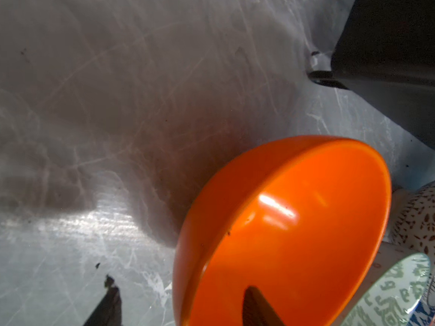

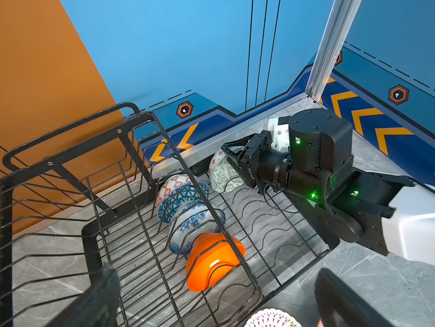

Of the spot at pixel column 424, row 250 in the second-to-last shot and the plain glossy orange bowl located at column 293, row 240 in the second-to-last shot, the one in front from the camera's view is the plain glossy orange bowl located at column 293, row 240 in the second-to-last shot.
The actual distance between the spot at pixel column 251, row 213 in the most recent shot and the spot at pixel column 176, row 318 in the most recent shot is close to 233mm.
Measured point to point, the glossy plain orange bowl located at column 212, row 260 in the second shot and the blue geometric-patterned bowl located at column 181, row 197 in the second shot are 116mm apart.
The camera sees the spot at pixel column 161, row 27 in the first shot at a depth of 101mm.
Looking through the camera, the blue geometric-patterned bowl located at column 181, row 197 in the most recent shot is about 374mm away.
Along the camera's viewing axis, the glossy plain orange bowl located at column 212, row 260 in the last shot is 329mm out.
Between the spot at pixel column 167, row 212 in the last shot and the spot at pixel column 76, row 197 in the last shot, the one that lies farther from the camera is the spot at pixel column 76, row 197 in the last shot.
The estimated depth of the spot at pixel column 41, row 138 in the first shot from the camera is 90mm.
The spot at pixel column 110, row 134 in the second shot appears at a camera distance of 295mm.
